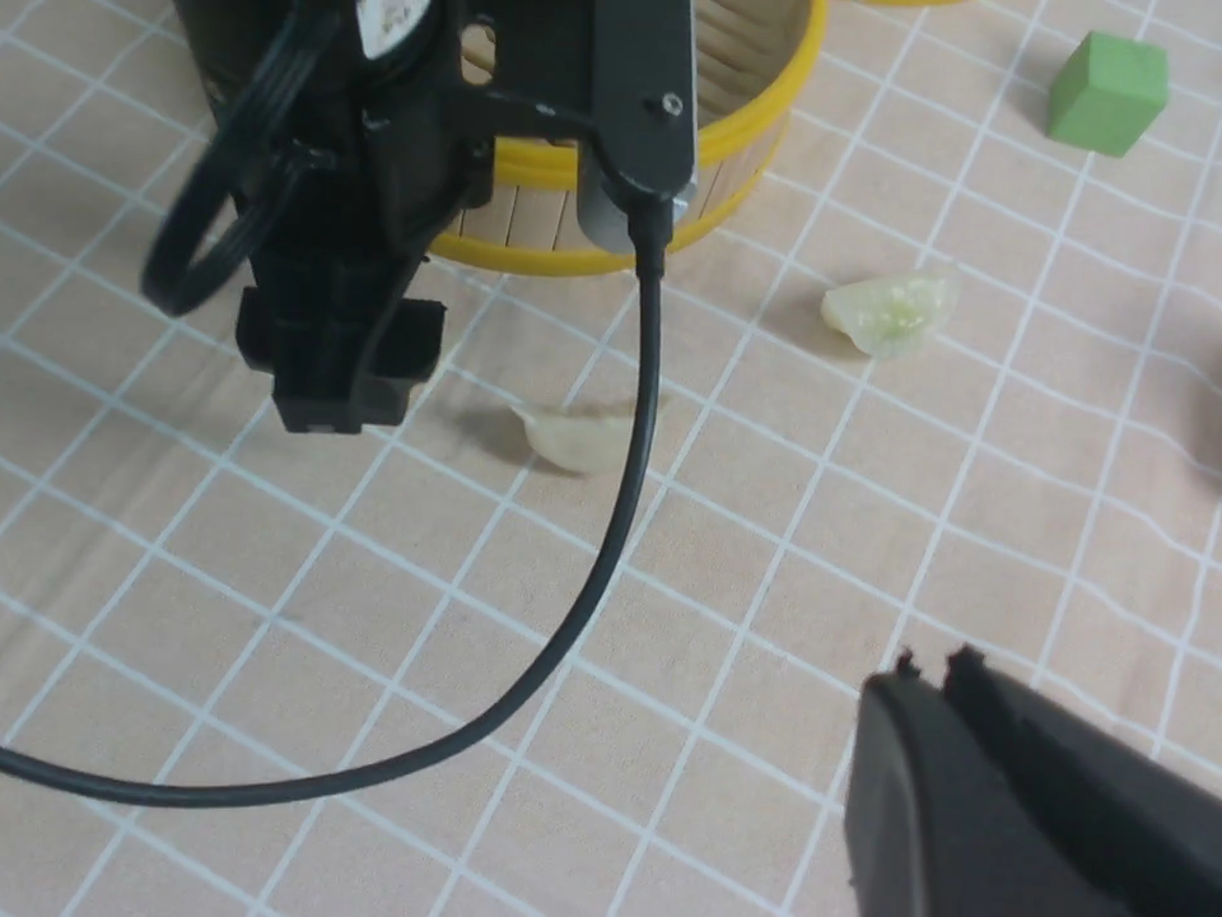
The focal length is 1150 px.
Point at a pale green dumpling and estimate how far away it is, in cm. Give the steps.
Position in the image: (891, 310)
Edges: (887, 278), (900, 356)
Size in pixels = √((900 - 887)² + (356 - 278)²) = 79 px
Real size ≈ 3.1 cm
Depth = focal length · real size / size in pixels = 1150 · 3.1 / 79 = 45.1 cm
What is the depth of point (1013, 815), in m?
0.086
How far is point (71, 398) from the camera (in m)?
0.430
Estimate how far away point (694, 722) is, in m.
0.393
